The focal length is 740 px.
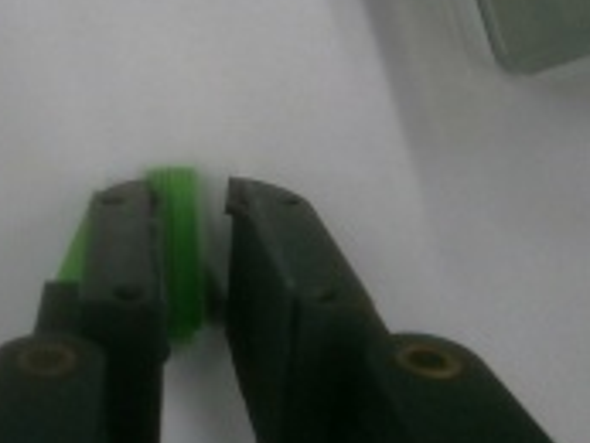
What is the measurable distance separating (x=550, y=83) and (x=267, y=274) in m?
0.065

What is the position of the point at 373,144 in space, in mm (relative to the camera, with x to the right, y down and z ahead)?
(11, -12, 118)

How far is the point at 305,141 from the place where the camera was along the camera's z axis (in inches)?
4.57

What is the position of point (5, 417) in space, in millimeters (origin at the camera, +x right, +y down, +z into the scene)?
(-22, 15, 55)

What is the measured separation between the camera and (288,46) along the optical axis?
115 millimetres

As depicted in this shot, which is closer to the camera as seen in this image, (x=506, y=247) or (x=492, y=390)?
(x=492, y=390)

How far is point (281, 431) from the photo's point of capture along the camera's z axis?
0.075 m

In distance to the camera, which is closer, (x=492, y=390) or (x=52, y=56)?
(x=492, y=390)

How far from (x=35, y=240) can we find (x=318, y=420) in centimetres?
5.5

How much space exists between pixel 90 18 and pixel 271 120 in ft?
0.104

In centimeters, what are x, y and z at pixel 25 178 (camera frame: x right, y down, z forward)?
(-4.1, -0.6, 10.8)

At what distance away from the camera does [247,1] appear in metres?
0.114

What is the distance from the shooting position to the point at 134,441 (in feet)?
0.224

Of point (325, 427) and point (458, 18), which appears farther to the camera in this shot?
point (458, 18)

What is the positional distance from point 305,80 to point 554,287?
49 mm

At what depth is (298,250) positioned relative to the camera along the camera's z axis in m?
0.081

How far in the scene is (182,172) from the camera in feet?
0.366

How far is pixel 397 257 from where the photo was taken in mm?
120

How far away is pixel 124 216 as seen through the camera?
0.277ft

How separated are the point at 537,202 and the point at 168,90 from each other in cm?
5.9
